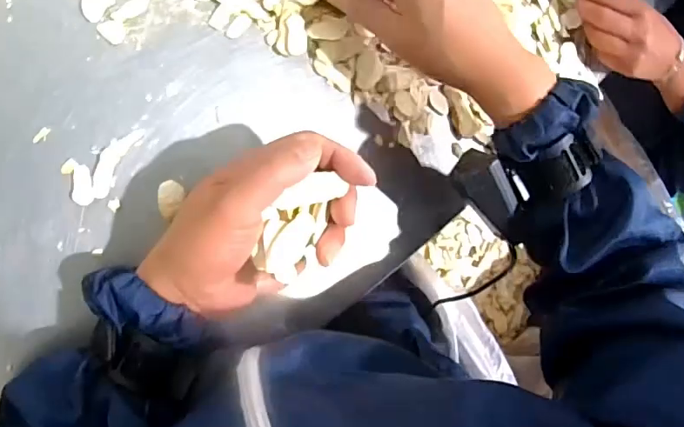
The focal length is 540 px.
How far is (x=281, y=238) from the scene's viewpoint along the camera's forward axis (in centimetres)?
30.4

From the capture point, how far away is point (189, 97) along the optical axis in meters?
0.35

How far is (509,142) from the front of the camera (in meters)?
0.33

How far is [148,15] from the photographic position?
340 millimetres

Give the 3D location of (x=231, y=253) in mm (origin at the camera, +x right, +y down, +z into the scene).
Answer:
(-61, 22, 293)

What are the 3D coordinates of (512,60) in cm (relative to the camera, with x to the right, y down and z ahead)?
(10.8, -9.3, 31.1)

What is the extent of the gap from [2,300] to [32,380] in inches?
2.91

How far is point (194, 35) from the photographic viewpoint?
0.35 m

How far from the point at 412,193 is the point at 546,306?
13.7cm

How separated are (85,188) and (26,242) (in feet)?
0.18

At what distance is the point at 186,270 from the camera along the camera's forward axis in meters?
0.29

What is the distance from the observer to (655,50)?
43.6 cm

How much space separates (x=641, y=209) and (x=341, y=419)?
22.9 centimetres

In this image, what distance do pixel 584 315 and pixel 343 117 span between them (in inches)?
8.83

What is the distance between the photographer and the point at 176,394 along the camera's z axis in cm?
29.8

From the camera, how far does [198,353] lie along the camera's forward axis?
306mm

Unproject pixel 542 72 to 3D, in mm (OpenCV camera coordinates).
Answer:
(131, -88, 320)
